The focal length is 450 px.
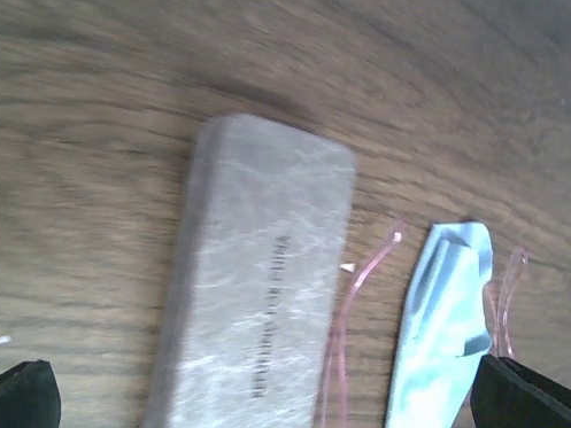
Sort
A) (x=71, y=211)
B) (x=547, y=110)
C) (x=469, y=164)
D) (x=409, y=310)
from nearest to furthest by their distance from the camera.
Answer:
(x=71, y=211)
(x=409, y=310)
(x=469, y=164)
(x=547, y=110)

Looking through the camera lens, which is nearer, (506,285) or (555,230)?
(506,285)

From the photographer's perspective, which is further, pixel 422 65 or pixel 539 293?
pixel 539 293

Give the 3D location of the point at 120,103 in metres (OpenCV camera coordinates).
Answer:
(-0.069, -0.046, 0.186)

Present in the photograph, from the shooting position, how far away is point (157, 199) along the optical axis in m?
0.194

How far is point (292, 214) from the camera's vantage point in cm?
18.7

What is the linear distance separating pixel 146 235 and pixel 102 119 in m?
0.052

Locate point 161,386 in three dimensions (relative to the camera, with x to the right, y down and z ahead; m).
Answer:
(-0.050, 0.070, 0.177)

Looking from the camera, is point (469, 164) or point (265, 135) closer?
point (265, 135)

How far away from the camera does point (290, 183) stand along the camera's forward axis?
0.186m

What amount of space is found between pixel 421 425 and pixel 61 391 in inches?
7.93

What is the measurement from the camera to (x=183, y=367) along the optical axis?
166 mm

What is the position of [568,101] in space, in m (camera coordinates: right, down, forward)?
(0.206, -0.082, 0.337)

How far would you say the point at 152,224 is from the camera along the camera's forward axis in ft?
0.634

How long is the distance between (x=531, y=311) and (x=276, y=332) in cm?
22.6

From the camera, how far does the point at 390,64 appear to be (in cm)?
25.6

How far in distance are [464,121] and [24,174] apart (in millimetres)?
246

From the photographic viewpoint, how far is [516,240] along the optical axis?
312 mm

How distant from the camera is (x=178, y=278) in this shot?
0.183m

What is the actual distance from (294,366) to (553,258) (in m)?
0.240

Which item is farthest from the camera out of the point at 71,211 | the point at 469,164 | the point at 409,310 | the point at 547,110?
the point at 547,110

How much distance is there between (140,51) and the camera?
0.622 feet

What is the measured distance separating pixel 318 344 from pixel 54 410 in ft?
0.401
